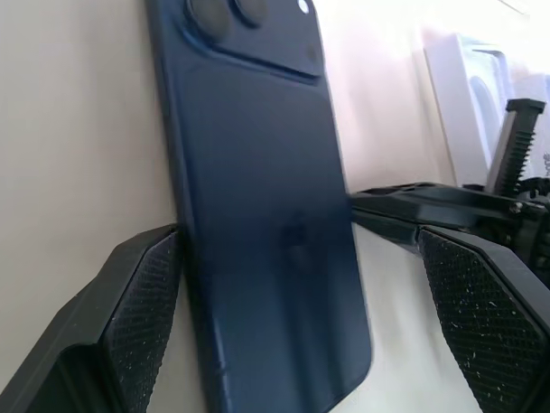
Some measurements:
[INFO] far object the surface at (508, 314) vs the surface at (58, 58): The surface at (58, 58).
[INFO] farther from viewpoint the surface at (268, 8) vs the surface at (125, 37): The surface at (268, 8).
[INFO] farther from camera (the surface at (52, 62) vs the surface at (327, 183)): The surface at (327, 183).
[INFO] range to the surface at (21, 209): 3.0 inches.
[INFO] the surface at (58, 58)–the surface at (21, 209) distance: 1.5 inches.
